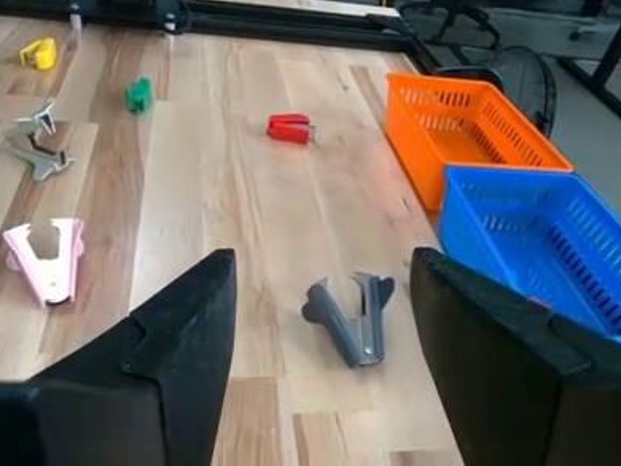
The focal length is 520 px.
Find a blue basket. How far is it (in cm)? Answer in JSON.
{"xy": [529, 228], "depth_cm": 41.1}
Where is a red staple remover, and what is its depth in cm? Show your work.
Pixel: (292, 129)
Endpoints: (268, 122), (315, 131)
Size in pixels = sqrt((315 - 268)^2 + (131 - 122)^2) = 48 px
Physical size ≈ 4.3 cm
Depth = focal length * physical size / size in pixels = 520 * 4.3 / 48 = 46.6 cm
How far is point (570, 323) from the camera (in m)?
0.07
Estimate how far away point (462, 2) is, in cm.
339.9
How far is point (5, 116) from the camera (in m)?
0.44
